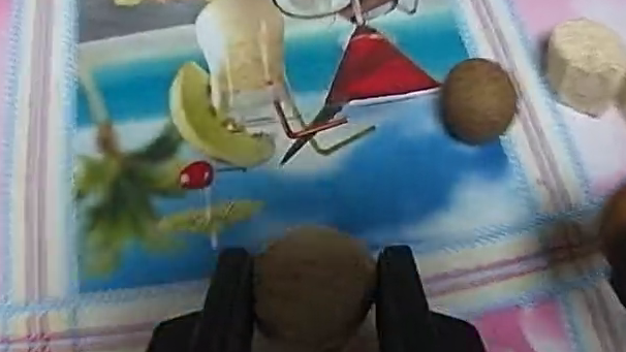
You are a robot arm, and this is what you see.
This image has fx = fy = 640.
Suppose the image is mirrored so that its left and right trade places. Is the brown round fruit located at column 480, row 97 then on the left or right side?
Answer: left
A vertical line starts at the photo's centre and slides sideways. To reach a side edge without ever crossing the brown round fruit located at column 480, row 97, which way should it slide, right or left?
Answer: left
